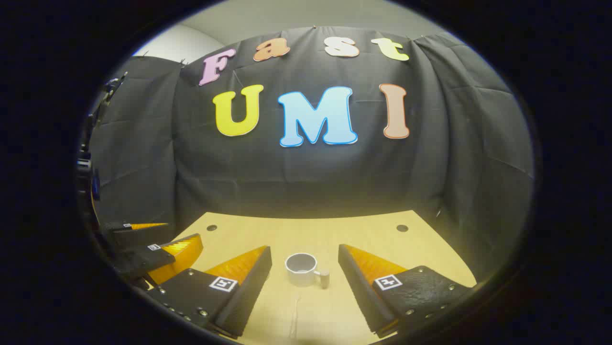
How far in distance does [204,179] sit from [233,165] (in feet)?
0.79

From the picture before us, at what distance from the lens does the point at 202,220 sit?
604mm

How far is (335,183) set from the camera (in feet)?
2.29

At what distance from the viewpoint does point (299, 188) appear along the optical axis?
0.72m

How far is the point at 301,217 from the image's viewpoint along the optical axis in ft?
2.50

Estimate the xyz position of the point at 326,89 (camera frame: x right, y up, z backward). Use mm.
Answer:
(91, 455, -598)

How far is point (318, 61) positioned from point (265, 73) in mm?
281

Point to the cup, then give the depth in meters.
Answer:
[300,269], 0.351 meters

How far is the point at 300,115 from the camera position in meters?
0.64

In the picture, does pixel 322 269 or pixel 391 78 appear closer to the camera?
pixel 322 269

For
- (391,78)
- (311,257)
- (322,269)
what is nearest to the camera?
(311,257)

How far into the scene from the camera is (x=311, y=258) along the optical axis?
1.049 feet

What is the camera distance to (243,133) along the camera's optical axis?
2.229 feet

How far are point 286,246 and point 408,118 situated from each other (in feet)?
2.73

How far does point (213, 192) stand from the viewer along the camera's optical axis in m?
0.78

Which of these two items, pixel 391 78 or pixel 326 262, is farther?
pixel 391 78

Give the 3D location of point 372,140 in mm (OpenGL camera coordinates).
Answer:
(295, 183, -628)

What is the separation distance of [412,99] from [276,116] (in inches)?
27.86
